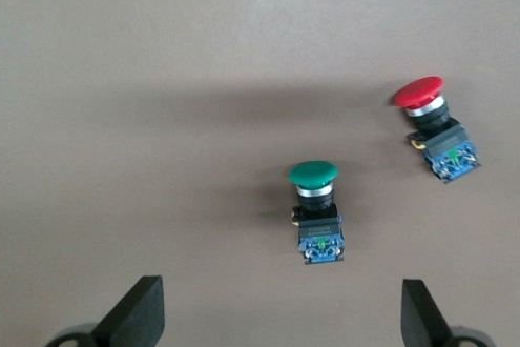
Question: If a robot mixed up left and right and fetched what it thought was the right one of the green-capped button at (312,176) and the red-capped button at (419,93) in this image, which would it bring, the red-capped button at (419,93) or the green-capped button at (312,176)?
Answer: the green-capped button

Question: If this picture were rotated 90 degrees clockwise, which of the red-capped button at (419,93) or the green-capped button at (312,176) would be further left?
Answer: the green-capped button

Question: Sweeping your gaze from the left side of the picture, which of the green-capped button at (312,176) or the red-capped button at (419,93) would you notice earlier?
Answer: the green-capped button

